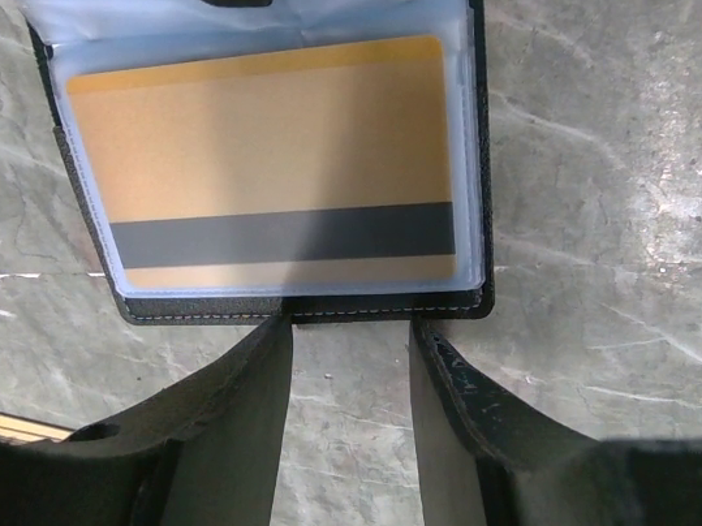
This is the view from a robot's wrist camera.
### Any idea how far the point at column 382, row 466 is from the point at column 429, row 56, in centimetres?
12

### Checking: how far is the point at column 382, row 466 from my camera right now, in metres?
0.17

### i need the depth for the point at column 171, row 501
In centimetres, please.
6

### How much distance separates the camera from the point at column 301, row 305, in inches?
6

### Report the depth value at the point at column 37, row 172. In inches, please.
6

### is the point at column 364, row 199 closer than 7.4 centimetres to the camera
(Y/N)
N

